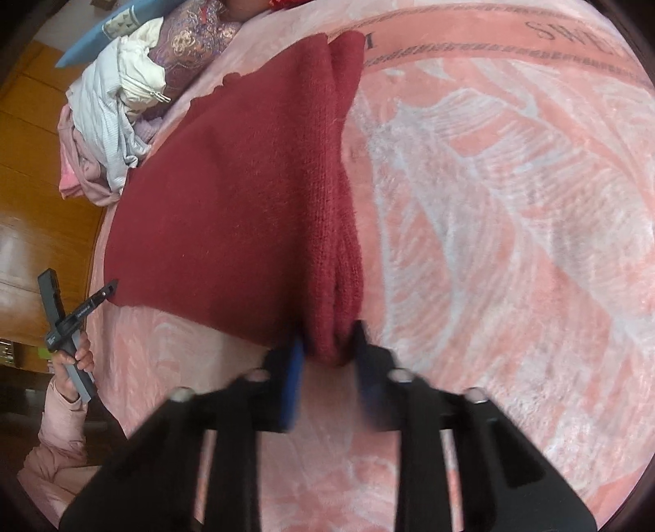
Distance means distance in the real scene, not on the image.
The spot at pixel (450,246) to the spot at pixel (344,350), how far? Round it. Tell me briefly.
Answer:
About 3 inches apart.
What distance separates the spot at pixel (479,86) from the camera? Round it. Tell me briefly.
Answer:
That's 4 inches.
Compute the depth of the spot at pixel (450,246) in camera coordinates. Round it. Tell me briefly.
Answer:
It's roughly 4 inches from the lens.
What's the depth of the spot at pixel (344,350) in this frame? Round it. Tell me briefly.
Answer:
Close to 4 inches.
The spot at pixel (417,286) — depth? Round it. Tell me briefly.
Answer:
Looks like 4 inches.
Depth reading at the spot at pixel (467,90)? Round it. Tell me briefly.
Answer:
Estimated at 5 inches.
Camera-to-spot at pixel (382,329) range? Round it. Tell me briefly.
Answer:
Approximately 5 inches.
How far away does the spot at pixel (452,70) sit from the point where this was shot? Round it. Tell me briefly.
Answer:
Maybe 5 inches.
